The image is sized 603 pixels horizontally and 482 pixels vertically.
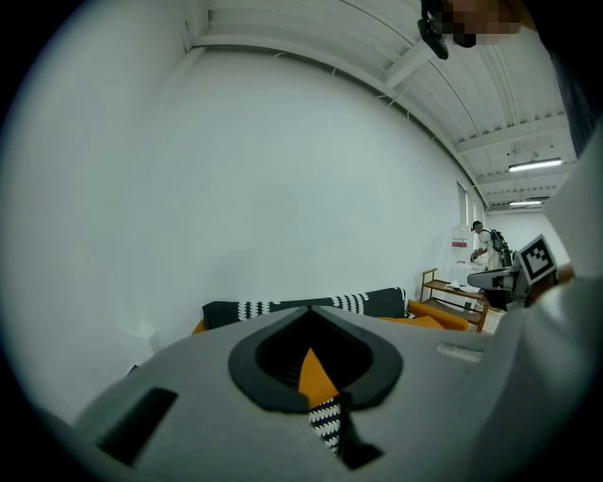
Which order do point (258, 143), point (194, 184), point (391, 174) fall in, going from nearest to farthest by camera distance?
point (194, 184) → point (258, 143) → point (391, 174)

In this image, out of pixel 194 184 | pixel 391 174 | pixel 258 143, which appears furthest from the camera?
pixel 391 174

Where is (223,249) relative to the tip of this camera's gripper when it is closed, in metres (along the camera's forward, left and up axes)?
(0.615, 0.457, -0.012)

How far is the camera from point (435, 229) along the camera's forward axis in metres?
1.35

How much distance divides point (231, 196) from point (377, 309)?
4.166ft

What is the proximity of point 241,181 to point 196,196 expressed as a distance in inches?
10.77

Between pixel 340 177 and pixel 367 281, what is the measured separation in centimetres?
81.4

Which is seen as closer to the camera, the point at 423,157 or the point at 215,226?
the point at 215,226

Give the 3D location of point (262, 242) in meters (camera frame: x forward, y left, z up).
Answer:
(0.791, 0.241, -0.029)

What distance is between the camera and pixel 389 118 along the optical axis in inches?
44.05

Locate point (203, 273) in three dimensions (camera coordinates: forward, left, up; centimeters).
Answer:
(68.8, 56.6, -20.5)

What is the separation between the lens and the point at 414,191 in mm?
1202

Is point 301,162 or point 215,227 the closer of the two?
point 215,227

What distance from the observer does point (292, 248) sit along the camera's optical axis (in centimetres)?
84.5

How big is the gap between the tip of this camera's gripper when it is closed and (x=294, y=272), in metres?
0.76

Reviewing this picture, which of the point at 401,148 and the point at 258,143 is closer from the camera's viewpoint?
the point at 258,143

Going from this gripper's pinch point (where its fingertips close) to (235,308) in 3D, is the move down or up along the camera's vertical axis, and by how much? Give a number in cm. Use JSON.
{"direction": "down", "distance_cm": 34.2}

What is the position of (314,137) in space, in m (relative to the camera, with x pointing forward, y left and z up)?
(0.871, -0.068, 0.697)

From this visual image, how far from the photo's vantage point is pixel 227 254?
73.2 cm

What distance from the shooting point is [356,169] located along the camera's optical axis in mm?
977

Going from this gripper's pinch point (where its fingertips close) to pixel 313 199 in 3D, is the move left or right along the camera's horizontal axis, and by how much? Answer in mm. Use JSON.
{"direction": "right", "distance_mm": 48}

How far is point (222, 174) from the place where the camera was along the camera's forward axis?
0.71 meters

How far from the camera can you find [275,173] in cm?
80.4

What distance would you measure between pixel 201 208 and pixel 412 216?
1.71 metres

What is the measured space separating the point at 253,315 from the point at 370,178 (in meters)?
1.25

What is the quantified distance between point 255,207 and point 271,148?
395mm

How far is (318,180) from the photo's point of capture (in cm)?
88.8
